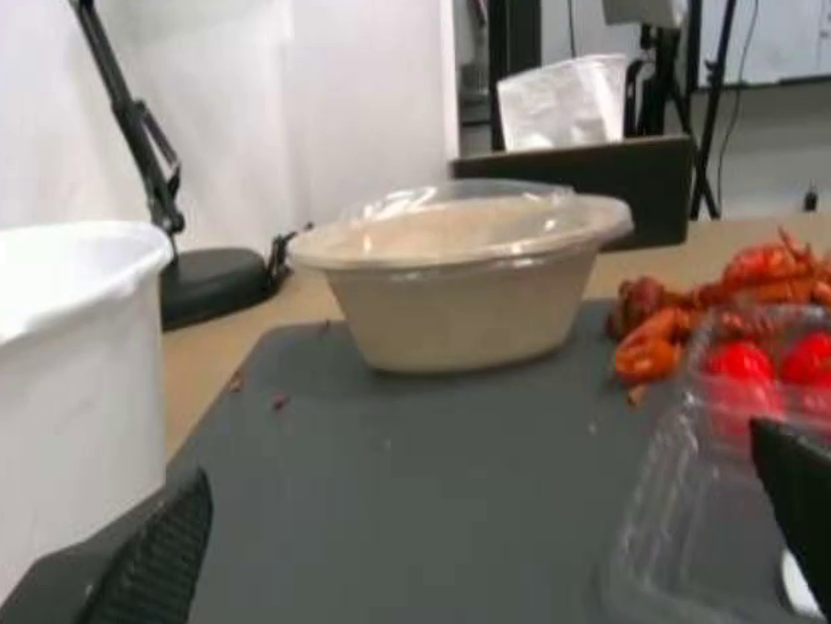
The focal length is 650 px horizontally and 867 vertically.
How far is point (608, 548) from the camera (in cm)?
23.4
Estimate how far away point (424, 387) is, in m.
0.38
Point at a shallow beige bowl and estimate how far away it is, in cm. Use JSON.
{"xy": [463, 283], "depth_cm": 34.7}
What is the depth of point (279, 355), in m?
0.46
